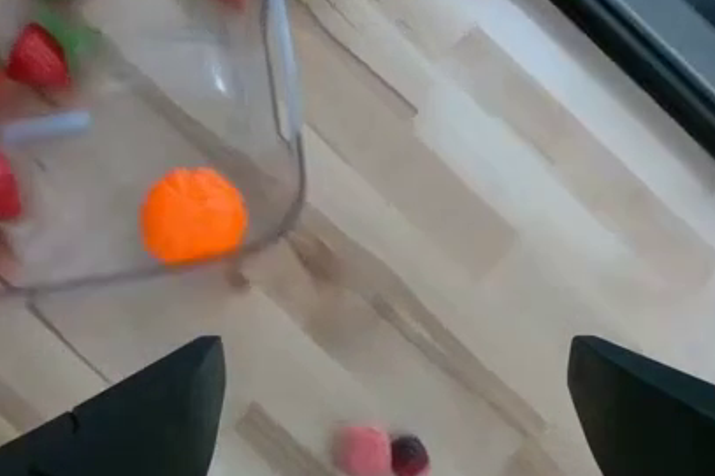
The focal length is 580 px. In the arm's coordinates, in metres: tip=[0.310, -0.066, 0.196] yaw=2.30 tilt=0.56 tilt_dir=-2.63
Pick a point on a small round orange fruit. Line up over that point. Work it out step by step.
Small round orange fruit: pixel (192, 213)
Where the gripper would land: (326, 370)
Offset right in the picture ≈ -0.069 m
Offset up in the picture ≈ 0.073 m
Picture right, in the arm's axes = (cos(yaw), sin(yaw)) = (cos(2.30), sin(2.30)) = (-0.666, 0.746)
Picture up, in the arm's axes = (-sin(yaw), cos(yaw)) = (-0.746, -0.666)
Move = offset right × picture right + offset up × picture up = -0.069 × (-0.666, 0.746) + 0.073 × (-0.746, -0.666) = (-0.009, -0.100) m
Target = tip + move = (0.310, -0.066) + (-0.009, -0.100) = (0.301, -0.166) m
Length of the move = √((-0.009)² + (-0.100)²) = 0.100 m
Lined up before the move (within 0.02 m)? 0.100 ≥ 0.02, so no
